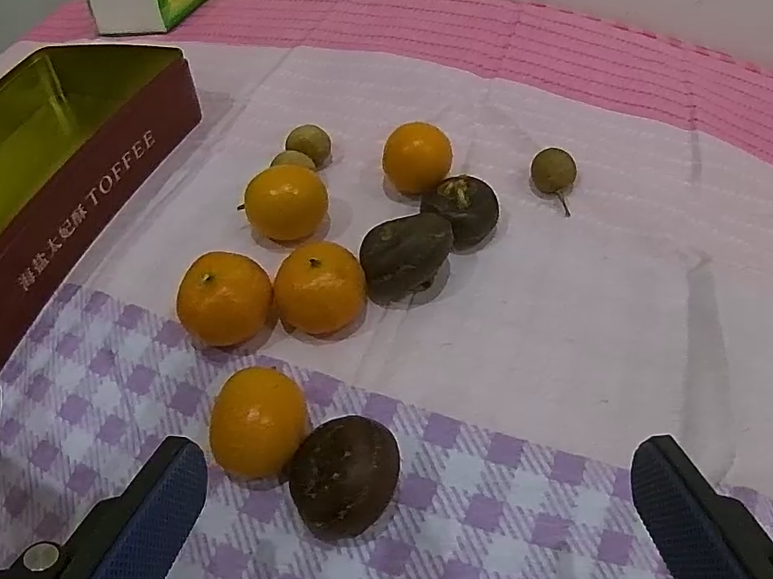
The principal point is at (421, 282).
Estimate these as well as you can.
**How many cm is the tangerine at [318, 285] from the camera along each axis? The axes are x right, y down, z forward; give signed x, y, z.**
-4.0, -0.1, 20.8

